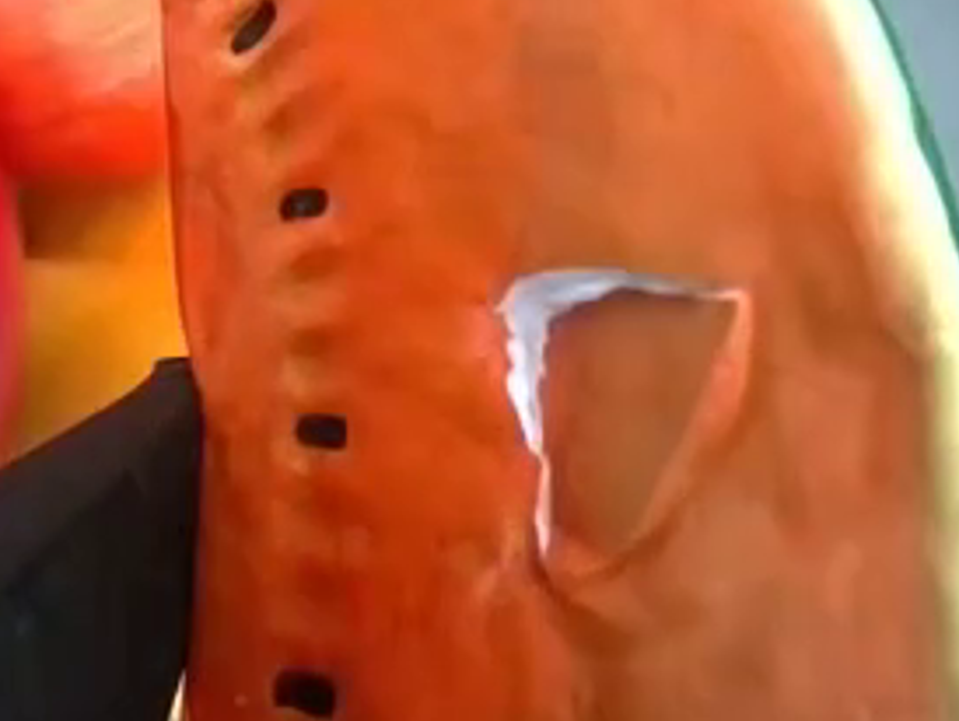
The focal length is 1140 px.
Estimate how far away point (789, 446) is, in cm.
7.5
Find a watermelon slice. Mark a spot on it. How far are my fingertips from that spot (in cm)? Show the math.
Where the fingertips would meet: pixel (587, 404), depth ≈ 10.9 cm
Watermelon slice: pixel (614, 530), depth ≈ 7.9 cm
Forward = object depth - fingertip depth = 7.9 - 10.9 = -3.0 cm
Right of the fingertips ≈ -0.1 cm
Down from the fingertips ≈ 0.4 cm
Straight-line distance = √(forward² + right² + down²) = √((-3.0)² + (-0.1)² + 0.4²) = 3.0 cm
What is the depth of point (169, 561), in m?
0.088
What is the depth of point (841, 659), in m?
0.072
